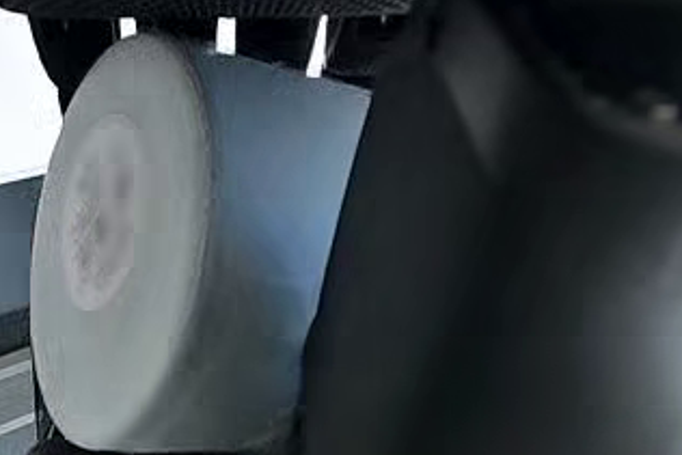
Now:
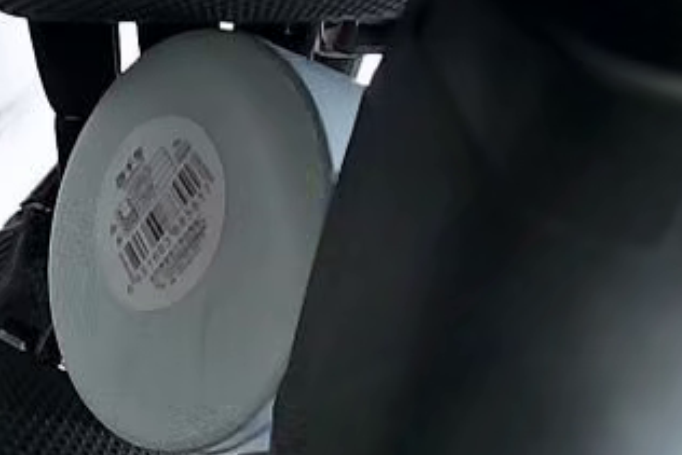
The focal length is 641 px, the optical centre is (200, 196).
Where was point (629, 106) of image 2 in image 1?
on the gripper
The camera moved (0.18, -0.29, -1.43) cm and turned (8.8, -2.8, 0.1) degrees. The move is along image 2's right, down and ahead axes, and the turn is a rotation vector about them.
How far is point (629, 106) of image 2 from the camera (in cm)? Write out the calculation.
Match in image 1: it moves with the camera, so can't triangulate
Estimated depth ≈ 4.5 cm
